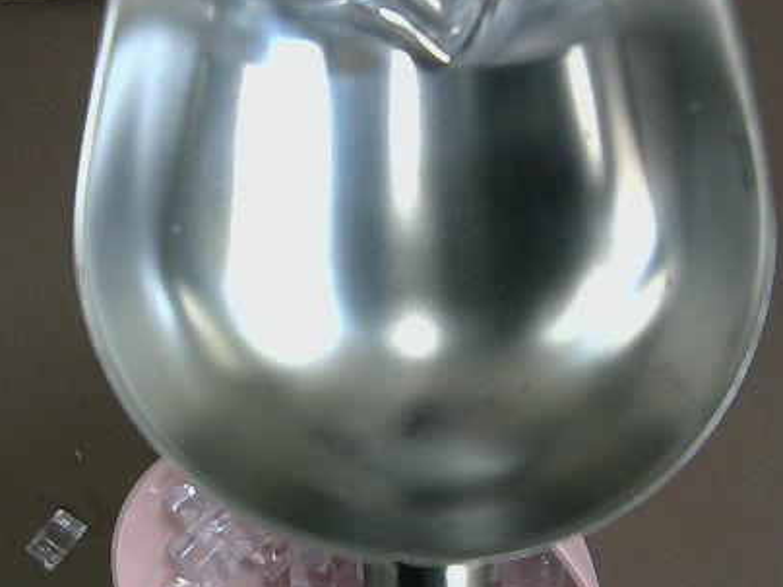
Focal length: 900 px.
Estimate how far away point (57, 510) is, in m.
0.51
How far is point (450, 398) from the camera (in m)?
0.13
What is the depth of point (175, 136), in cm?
14.4
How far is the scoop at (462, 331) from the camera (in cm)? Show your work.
Real span ≈ 10.3 cm
Endpoints: (90, 331), (760, 331)
Span in the image = 760 − 90 = 670 px
Depth = focal length × real span / span in the image = 900 × 10.3 / 670 = 13.8 cm
